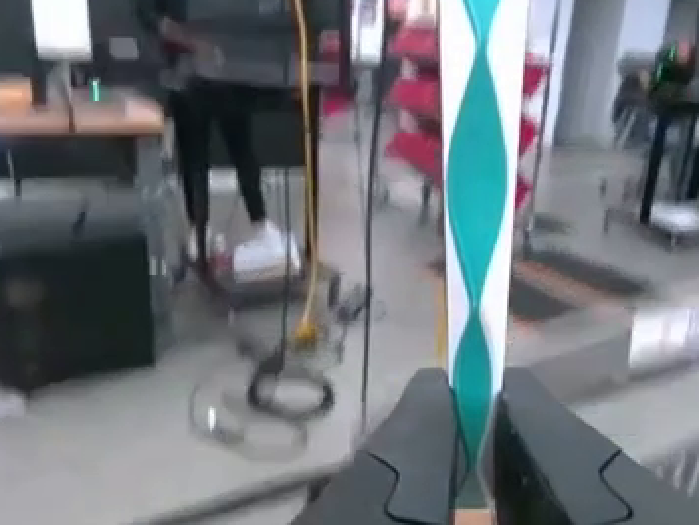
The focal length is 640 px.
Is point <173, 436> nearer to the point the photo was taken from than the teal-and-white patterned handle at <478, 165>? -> no
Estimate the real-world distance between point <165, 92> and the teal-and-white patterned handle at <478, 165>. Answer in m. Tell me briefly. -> Best guess: 2.69 m.
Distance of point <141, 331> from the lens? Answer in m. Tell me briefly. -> 2.19 m, roughly.
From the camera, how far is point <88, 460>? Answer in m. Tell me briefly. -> Somewhere near 1.77 m.
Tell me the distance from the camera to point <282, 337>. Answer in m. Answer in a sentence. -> That's 2.48 m.
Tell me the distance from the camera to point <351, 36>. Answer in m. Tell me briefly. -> Around 2.49 m.
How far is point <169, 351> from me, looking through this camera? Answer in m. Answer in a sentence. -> Its depth is about 2.38 m.
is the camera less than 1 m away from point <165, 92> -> no
